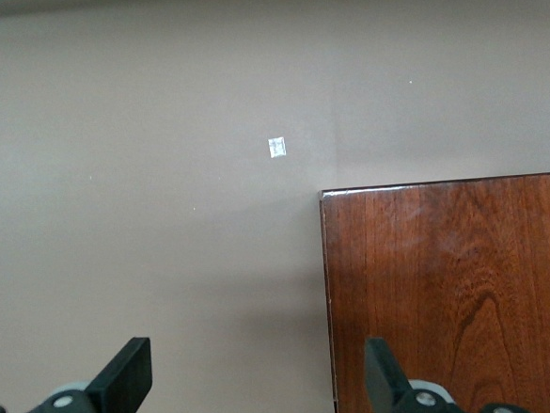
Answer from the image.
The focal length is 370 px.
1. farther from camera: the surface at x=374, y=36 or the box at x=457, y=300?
The surface at x=374, y=36.
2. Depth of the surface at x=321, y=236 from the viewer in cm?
57.3 cm.
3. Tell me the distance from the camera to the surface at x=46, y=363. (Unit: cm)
62.5 cm.
